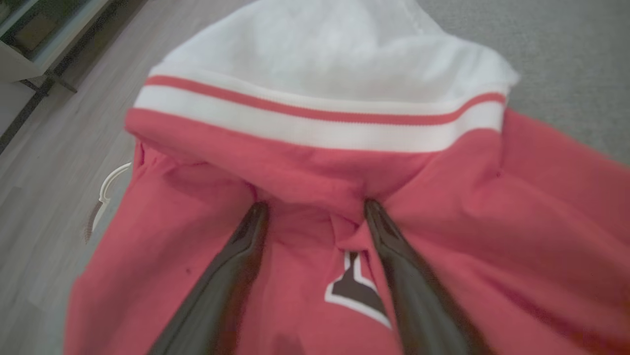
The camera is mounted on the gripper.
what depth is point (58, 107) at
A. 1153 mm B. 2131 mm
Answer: A
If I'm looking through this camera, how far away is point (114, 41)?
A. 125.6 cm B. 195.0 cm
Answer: A
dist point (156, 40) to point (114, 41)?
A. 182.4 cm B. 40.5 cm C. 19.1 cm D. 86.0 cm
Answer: B
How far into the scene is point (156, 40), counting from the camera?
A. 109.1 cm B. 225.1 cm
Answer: A
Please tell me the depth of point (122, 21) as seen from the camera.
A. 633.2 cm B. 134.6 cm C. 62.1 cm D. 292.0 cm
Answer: B
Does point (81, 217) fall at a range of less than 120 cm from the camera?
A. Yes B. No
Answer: A
